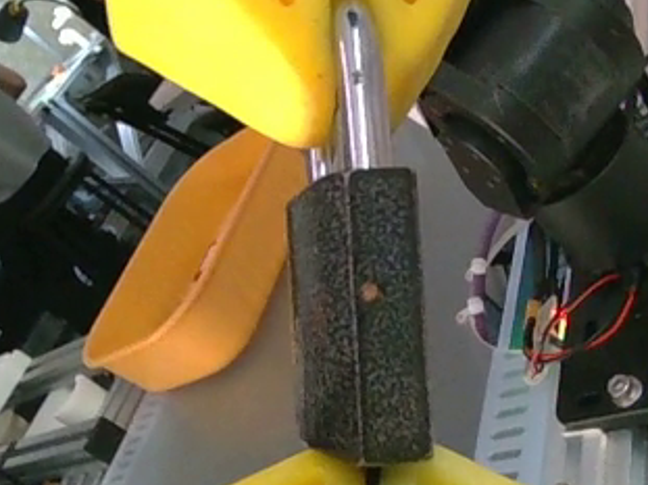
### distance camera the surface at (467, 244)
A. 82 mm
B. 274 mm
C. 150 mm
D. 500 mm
D

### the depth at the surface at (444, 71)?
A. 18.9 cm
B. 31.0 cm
B

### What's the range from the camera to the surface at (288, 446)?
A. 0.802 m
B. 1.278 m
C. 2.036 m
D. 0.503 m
D

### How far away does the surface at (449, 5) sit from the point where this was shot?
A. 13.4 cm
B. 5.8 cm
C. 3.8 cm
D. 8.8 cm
D

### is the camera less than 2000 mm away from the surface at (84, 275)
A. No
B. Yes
A

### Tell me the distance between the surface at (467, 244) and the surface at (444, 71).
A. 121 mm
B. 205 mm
B

